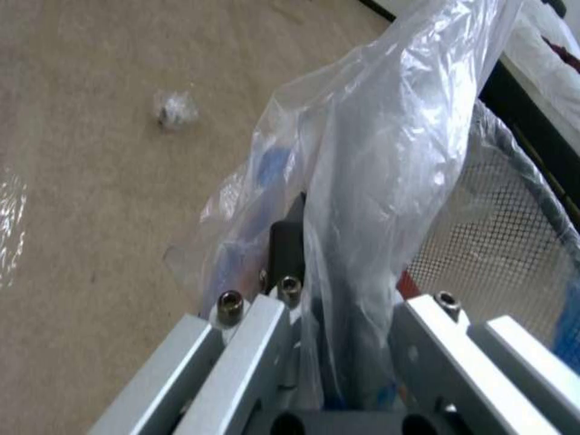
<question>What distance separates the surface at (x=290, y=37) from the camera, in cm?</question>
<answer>The camera is 131 centimetres from the surface at (x=290, y=37).</answer>
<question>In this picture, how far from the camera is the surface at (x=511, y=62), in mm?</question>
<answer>It's about 2185 millimetres away.</answer>
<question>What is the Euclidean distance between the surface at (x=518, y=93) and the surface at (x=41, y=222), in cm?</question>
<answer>276 centimetres or so.</answer>
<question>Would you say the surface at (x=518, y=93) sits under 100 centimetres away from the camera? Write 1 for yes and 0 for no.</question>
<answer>0</answer>
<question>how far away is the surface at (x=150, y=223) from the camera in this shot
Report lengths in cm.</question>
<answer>It's about 57 centimetres away.</answer>
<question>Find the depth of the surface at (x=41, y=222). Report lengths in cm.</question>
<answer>Looks like 48 centimetres.</answer>
